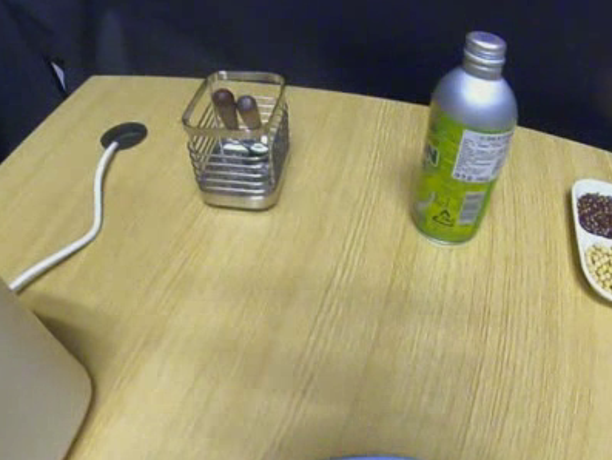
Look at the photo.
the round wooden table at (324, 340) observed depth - 36.9 cm
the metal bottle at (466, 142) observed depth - 34.6 cm
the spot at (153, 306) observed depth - 39.2 cm
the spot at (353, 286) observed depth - 40.6 cm
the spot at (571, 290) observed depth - 39.6 cm
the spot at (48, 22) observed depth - 78.8 cm
